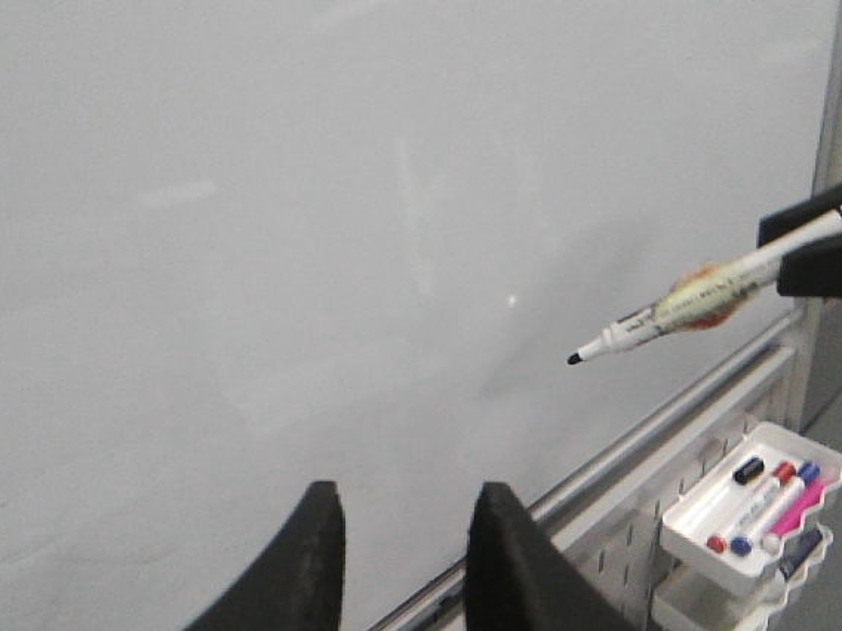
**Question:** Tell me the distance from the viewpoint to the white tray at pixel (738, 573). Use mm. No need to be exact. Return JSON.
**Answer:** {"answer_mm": 595}

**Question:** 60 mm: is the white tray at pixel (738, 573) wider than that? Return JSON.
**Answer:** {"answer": true}

